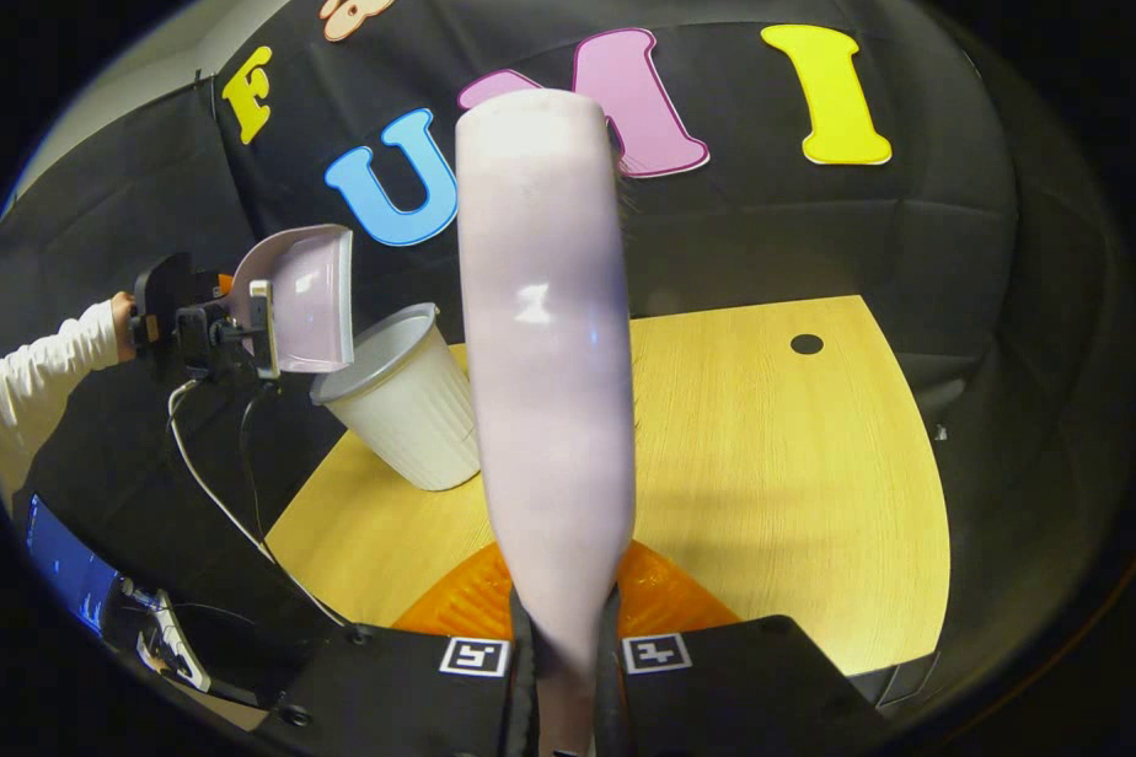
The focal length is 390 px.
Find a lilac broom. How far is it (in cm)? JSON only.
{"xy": [544, 363], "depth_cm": 8.5}
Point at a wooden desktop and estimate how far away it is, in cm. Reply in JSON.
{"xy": [771, 473], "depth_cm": 38.5}
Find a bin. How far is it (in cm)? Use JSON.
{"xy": [402, 406], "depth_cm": 48.0}
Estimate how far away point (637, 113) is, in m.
0.470
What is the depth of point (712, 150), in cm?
48.2
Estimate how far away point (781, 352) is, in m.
0.529
